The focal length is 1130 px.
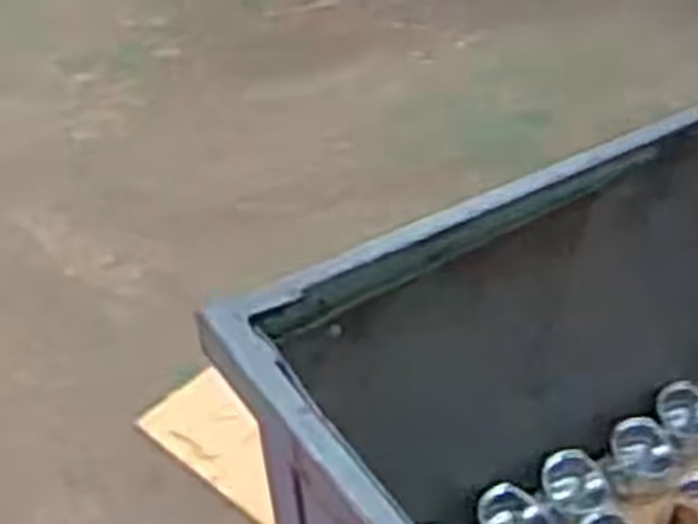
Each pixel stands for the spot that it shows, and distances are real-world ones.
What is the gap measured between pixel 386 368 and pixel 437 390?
7.8 cm

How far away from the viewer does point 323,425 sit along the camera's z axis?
2.290 ft

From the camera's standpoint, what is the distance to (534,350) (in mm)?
1062

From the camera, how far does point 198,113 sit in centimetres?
188.6

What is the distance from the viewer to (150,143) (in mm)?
1877

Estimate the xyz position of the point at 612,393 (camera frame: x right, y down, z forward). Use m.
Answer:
(0.273, 0.135, 1.142)

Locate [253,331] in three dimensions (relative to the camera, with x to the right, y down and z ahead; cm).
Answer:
(-6.2, 4.7, 76.1)

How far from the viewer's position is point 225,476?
148.3cm

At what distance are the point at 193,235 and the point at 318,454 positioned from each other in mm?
1155

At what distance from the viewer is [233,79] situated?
74.72 inches

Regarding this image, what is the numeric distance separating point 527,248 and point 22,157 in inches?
44.48

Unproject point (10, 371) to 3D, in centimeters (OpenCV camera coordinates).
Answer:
(-46.5, 15.7, 163.9)

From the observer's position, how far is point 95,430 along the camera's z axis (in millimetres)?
1568

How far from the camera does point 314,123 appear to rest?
185.7 cm

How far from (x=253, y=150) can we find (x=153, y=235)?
20.6 cm

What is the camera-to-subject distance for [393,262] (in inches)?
31.94
